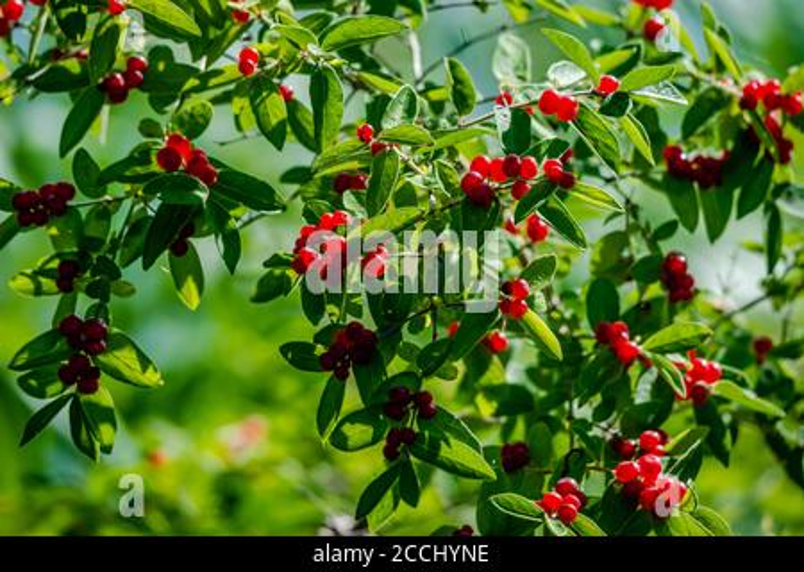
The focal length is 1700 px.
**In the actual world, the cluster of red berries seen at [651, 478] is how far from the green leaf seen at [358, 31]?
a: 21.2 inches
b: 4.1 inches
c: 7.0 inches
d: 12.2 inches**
c

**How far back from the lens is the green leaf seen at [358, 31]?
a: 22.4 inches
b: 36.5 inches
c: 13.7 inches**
a

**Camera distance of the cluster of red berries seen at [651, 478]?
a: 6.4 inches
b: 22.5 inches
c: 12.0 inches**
b

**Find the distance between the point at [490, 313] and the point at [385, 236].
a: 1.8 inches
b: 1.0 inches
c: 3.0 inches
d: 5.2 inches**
a

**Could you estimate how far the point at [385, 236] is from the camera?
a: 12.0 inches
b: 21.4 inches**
b

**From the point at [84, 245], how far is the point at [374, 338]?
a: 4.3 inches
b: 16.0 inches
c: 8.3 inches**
a

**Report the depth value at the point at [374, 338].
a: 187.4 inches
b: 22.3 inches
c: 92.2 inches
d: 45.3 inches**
b

